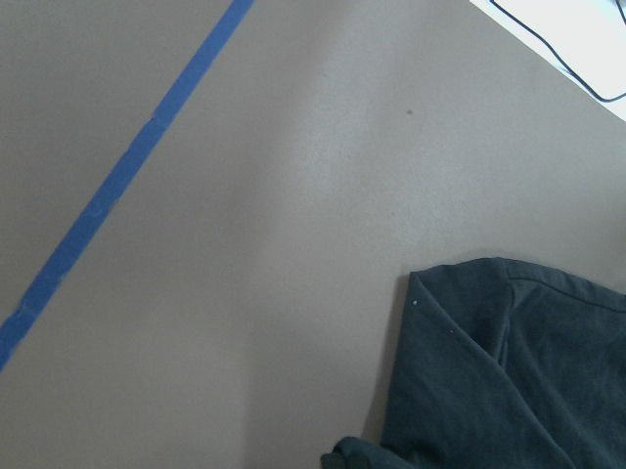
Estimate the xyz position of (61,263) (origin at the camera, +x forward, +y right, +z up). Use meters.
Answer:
(0.202, -0.112, -0.012)

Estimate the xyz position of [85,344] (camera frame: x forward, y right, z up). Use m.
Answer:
(0.198, -0.099, -0.047)

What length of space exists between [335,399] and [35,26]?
0.237 metres

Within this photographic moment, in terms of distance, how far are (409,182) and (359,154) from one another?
0.036 meters

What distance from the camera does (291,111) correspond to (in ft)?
0.853

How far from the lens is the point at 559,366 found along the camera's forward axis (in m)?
0.289

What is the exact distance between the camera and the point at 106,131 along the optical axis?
22.1 centimetres

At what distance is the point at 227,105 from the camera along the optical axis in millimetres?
247

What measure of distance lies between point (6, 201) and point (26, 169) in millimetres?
17

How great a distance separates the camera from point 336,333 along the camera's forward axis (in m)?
0.241

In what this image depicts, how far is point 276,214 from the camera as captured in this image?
24.4 centimetres

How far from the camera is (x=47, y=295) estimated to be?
0.197 m

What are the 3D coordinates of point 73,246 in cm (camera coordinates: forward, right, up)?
(20.5, -10.8, -0.4)

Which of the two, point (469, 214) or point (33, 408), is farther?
point (469, 214)

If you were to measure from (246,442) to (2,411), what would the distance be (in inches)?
4.04

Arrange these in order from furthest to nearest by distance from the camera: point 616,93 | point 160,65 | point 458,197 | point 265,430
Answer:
point 616,93
point 458,197
point 160,65
point 265,430

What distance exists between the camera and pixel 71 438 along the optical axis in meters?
0.189

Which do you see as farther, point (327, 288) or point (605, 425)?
point (605, 425)

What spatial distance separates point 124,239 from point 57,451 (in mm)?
93

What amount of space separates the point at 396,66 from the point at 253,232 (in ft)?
0.490

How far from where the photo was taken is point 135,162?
0.223 meters

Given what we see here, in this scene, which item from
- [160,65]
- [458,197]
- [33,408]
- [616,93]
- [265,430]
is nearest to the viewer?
[33,408]
